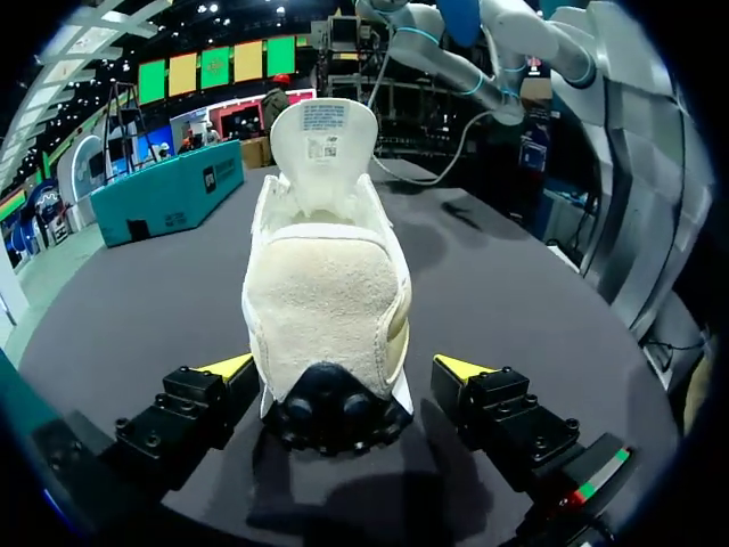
### For this image, determine the depth of the point at (471,277). A rough figure will do.
25 centimetres

### Which is the more faraway one, the point at (387,136) or the point at (209,348)?
the point at (387,136)

### So how far is the point at (471,277) from the point at (270,318)? A rough figure will do.
24 centimetres

